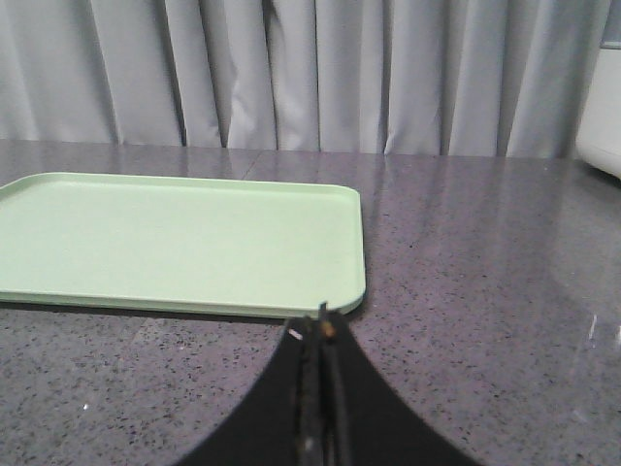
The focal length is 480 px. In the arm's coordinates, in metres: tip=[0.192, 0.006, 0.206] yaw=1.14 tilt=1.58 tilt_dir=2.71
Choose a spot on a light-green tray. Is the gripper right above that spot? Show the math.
Light-green tray: at (184, 238)
Where the gripper would land: below the picture
Gap right in the picture ≈ -0.115 m
Gap up in the picture ≈ 0.288 m
Picture right, in the arm's axes = (cos(yaw), sin(yaw)) = (cos(1.14), sin(1.14)) = (0.418, 0.909)
Picture up, in the arm's axes = (-sin(yaw), cos(yaw)) = (-0.909, 0.418)
Move = gap right · picture right + gap up · picture up = -0.115 · (0.418, 0.909) + 0.288 · (-0.909, 0.418) = (-0.310, 0.016) m
Target = tip + move = (0.192, 0.006) + (-0.310, 0.016) = (-0.118, 0.022) m
Length of the move = √((-0.310)² + 0.016²) = 0.310 m
Lined up (within 0.02 m)? 0.310 ≥ 0.02, so no
